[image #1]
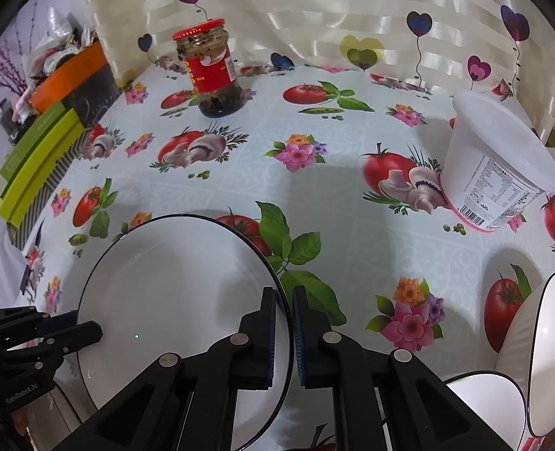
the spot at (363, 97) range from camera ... 27.2 centimeters
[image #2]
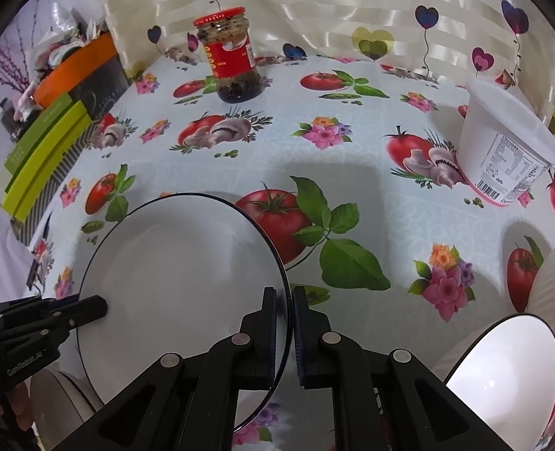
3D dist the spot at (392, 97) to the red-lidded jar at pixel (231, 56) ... 21.7 centimeters
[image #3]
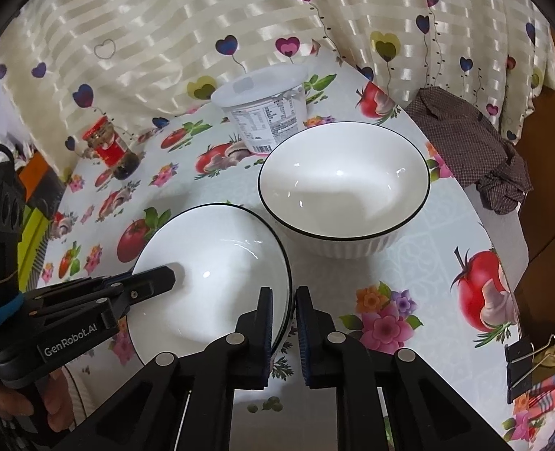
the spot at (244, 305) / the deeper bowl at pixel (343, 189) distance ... 12.7 centimeters
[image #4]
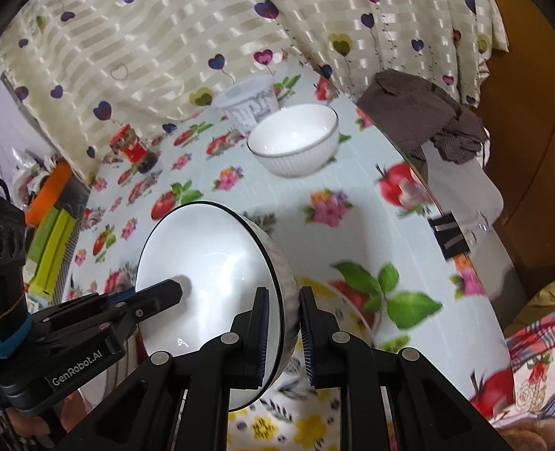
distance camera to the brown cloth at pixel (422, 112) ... 44.9 centimeters
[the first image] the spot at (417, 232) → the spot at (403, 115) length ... 18.1 centimeters
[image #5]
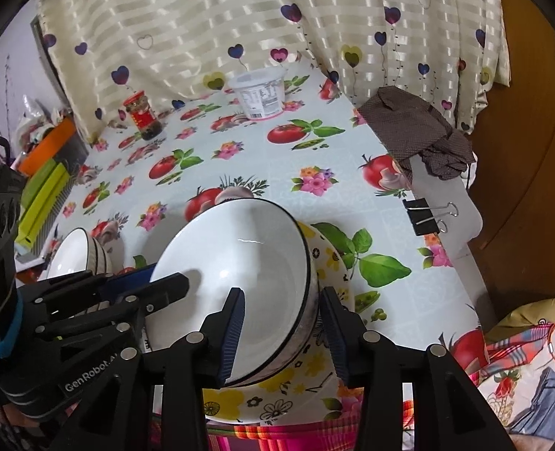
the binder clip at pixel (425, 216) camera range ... 22.2 centimeters
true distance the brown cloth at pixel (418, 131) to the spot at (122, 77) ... 88.0 centimeters
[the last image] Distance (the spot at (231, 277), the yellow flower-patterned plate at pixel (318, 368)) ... 8.7 centimeters
